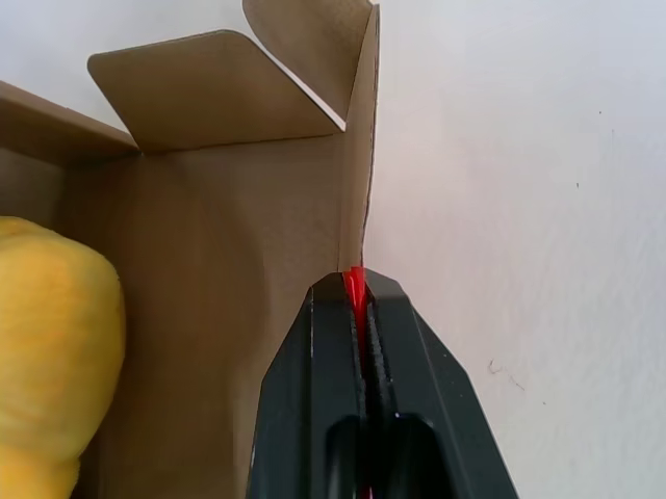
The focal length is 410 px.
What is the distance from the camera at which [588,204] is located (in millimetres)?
158

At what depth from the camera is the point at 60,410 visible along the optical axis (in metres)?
0.11

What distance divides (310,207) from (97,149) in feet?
0.30

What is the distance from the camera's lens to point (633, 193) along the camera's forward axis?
156 millimetres

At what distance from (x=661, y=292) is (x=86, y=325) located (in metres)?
0.19

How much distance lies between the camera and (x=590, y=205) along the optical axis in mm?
158

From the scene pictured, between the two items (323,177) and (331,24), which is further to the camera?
(323,177)

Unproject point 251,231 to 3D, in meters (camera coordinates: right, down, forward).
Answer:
(-0.026, -0.006, 0.145)

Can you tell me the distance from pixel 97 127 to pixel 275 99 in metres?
0.07

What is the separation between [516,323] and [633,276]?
0.05 metres

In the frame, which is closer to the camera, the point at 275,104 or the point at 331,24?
the point at 331,24

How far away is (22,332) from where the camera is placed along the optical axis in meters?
0.10

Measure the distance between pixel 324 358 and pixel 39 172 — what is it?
0.522ft

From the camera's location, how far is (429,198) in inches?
6.57

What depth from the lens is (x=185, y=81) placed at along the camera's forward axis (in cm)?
13.0

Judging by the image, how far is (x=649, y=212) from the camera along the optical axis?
6.07 inches

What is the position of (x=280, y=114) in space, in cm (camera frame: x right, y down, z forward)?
(-1.6, -4.6, 13.9)

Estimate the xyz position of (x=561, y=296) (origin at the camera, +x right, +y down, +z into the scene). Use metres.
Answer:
(0.088, 0.018, 0.152)

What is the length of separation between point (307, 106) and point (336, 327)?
0.09 m

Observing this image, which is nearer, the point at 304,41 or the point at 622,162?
the point at 304,41

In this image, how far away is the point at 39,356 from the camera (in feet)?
0.33
